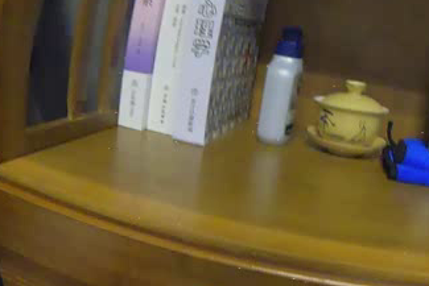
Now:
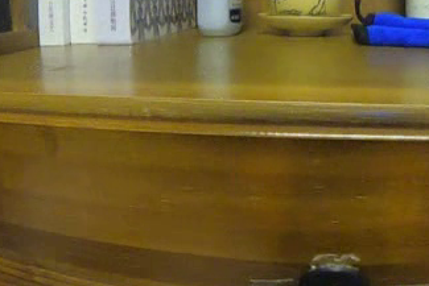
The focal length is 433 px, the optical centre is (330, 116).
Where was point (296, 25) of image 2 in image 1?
[337, 149]
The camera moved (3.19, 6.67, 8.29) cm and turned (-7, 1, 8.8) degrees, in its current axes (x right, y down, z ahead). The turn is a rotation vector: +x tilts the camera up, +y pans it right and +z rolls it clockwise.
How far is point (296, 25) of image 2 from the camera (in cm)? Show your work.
Same point in image 1: (337, 149)
Lens distortion: too large to triangulate
Estimated depth ~ 36.7 cm
